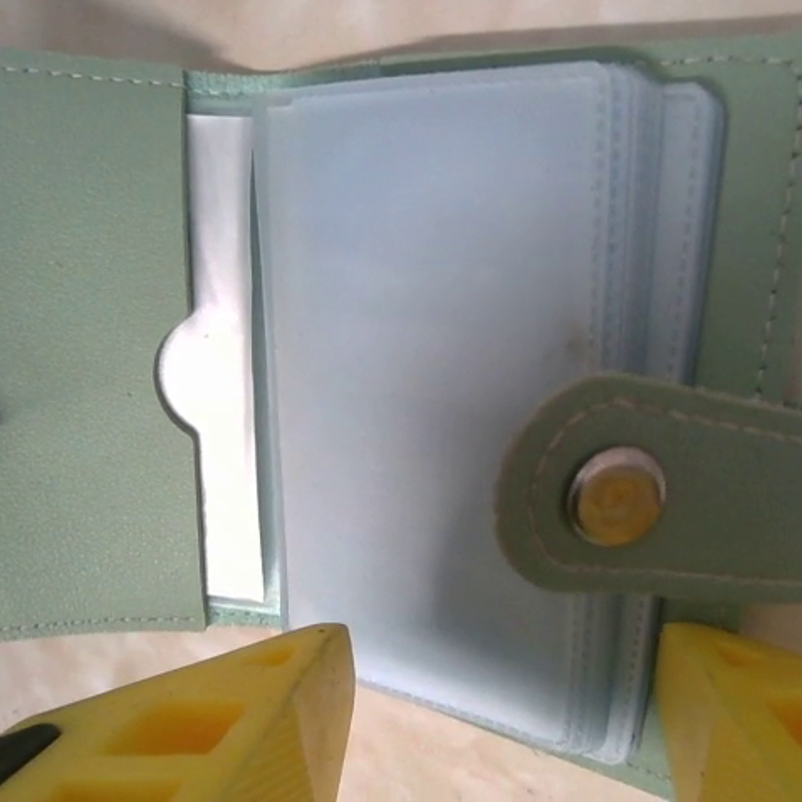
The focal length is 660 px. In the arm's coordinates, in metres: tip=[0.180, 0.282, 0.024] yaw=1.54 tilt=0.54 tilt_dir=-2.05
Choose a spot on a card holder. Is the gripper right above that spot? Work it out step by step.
Card holder: at (754, 249)
Spot straight below the gripper: (515, 645)
Error right in the picture ≈ 0.026 m
Error up in the picture ≈ 0.057 m
Picture right, in the arm's axes = (cos(yaw), sin(yaw)) = (cos(1.54), sin(1.54)) = (0.031, 1.000)
Picture up, in the arm's axes = (-sin(yaw), cos(yaw)) = (-1.000, 0.031)
Move = error right × picture right + error up × picture up = 0.026 × (0.031, 1.000) + 0.057 × (-1.000, 0.031) = (-0.056, 0.028) m
Target = tip + move = (0.180, 0.282) + (-0.056, 0.028) = (0.124, 0.310) m
Distance to move = √((-0.056)² + 0.028²) = 0.063 m
Lined up (within 0.02 m)? 0.063 ≥ 0.02, so no
